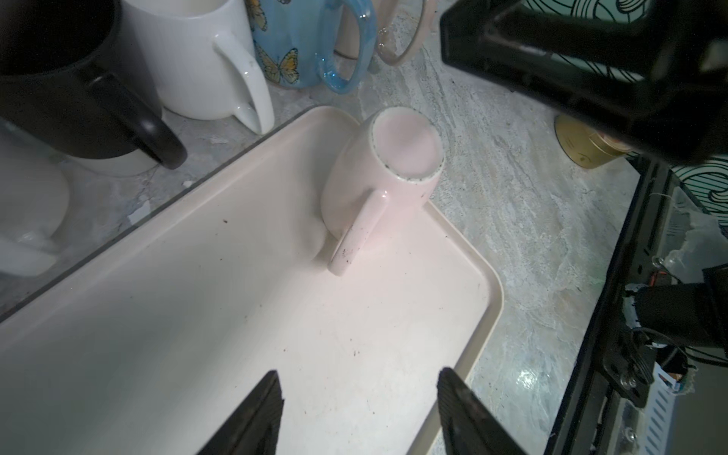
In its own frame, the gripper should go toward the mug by 0.5 inches to the right and 1.9 inches up.
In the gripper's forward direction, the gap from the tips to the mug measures 3.4 inches.
